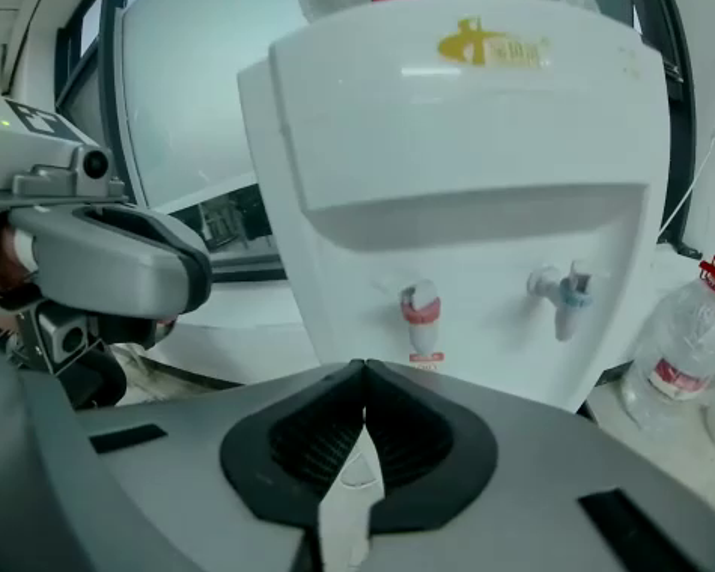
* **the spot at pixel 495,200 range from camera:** 131 millimetres
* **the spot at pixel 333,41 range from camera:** 76 millimetres
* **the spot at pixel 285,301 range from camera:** 754 millimetres
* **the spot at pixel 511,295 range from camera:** 167 millimetres
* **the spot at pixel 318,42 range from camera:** 78 millimetres
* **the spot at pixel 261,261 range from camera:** 1024 millimetres
